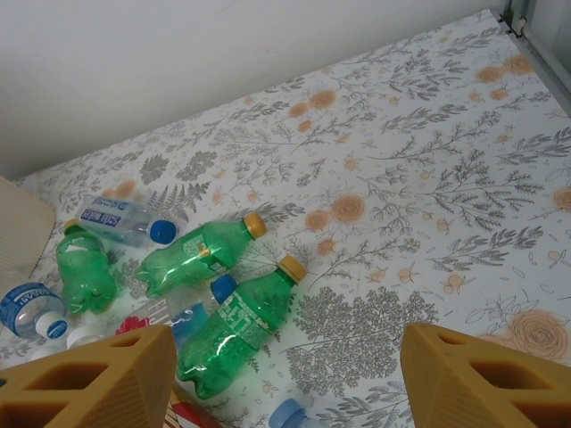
- For a robot that picked up the yellow cap at x=288, y=265, which way would it carry it to reach the floral cloth at x=405, y=167, left or right in the frame?
- right
- If the gripper fingers can only open to 9 cm, is the green bottle at x=252, y=314 too wide to fit between them? Answer yes or no.
- no
- In the image, should the green bottle at x=252, y=314 move up or down to reach the floral cloth at x=405, y=167?
- up
- Quick one: in the image, is the floral cloth at x=405, y=167 right of the green bottle at x=252, y=314 or left of it?
- right
- Which way in the image, up or down, should the robot move the yellow cap at x=288, y=265 to put it at the floral cloth at x=405, y=167?
- up
